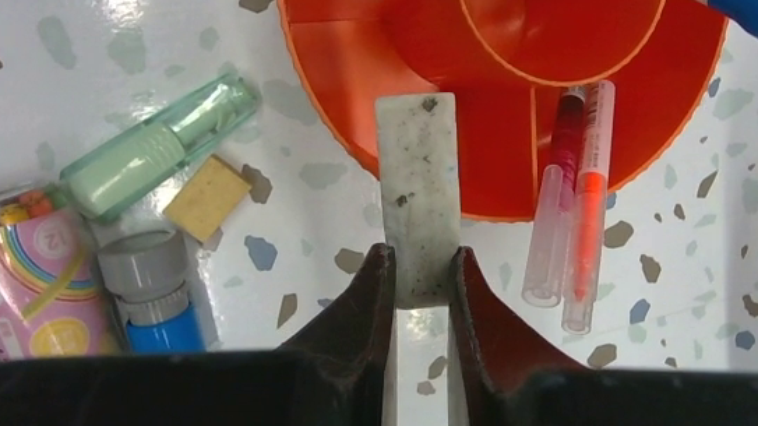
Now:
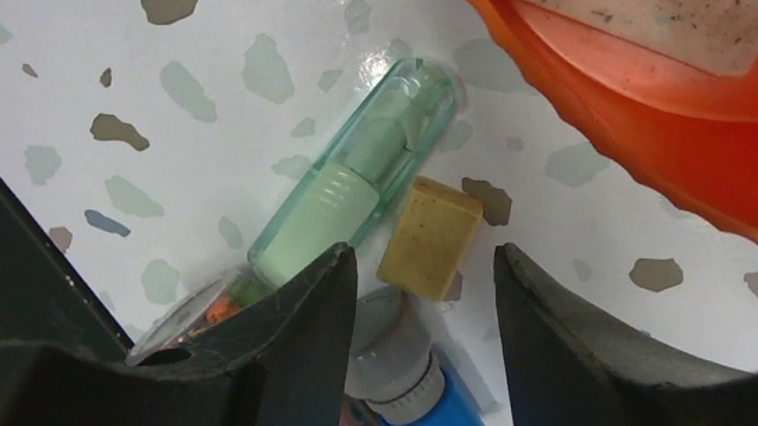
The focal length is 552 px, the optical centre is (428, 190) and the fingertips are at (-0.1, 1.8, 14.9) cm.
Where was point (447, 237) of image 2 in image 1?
[224, 196]
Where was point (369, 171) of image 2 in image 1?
[184, 136]
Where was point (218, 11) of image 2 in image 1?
out of view
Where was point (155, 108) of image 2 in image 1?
[22, 43]
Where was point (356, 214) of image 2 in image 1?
[165, 161]
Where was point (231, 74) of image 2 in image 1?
[99, 42]
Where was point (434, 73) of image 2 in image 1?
[248, 89]
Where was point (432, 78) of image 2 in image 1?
[246, 92]
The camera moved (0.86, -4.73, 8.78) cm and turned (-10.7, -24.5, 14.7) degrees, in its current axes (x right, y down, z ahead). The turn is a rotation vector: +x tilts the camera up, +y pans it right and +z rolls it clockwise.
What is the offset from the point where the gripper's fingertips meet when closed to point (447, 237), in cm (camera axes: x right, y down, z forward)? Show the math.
Same point in image 1: (224, 196)
Lens distortion: small
Corrected for the turn = (224, 196) rotated by (10.7, 24.5, -14.7) degrees = (461, 114)
Disparity in y = 114 - 237 = -123 px
Pixels from centre = 114 - 190 = -76 px
Depth = (focal length · move down - pixels from centre · move ahead) / disparity = (552 · (-4.73) - (-76) · 8.78) / (-123) = (-2610.96 - (-667.28)) / (-123) = -1943.68 / (-123) = 15.8 cm
Right of the camera = (x - centre x) · depth / focal length = (447 - 428) · 15.8 / 552 = 0.5 cm
Down from the camera = (y - centre y) · depth / focal length = (237 - 190) · 15.8 / 552 = 1.3 cm
Offset = (right, down, depth) - fingertips = (0.5, 1.3, 15.8) - (-0.1, 1.8, 14.9) = (0.6, -0.5, 0.9) cm
Between the fingers? maybe
